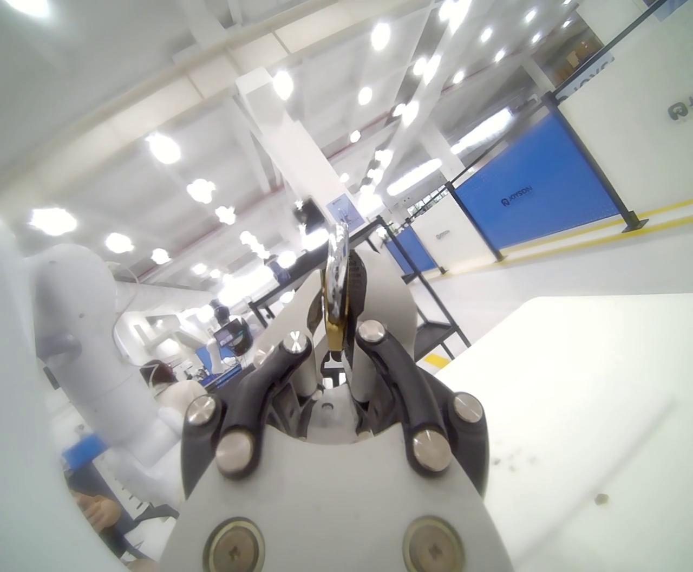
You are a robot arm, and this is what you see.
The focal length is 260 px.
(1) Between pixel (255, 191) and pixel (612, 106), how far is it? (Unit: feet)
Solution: 19.7
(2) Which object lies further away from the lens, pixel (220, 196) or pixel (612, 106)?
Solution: pixel (220, 196)
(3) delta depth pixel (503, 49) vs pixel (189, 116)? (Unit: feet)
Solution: 6.2
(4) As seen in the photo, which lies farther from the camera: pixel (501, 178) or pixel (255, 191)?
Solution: pixel (255, 191)
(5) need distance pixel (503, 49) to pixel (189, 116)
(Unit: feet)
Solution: 22.6
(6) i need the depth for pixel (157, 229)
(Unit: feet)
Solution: 17.5
